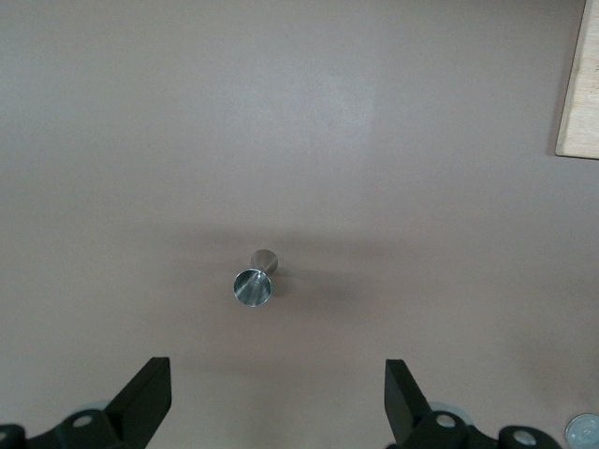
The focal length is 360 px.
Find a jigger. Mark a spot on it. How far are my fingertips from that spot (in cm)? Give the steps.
Where the fingertips would meet: at (280, 365), depth ≈ 16.4 cm
Jigger: at (253, 285), depth ≈ 43.8 cm
Forward = object depth - fingertip depth = 43.8 - 16.4 = 27.4 cm
Right of the fingertips ≈ -5.0 cm
Down from the fingertips ≈ 0.7 cm
Total distance = sqrt(forward^2 + right^2 + down^2) = sqrt(27.4^2 + (-5.0)^2 + 0.7^2) = 27.9 cm
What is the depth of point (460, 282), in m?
0.557
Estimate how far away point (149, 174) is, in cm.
52.8
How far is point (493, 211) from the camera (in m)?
0.537
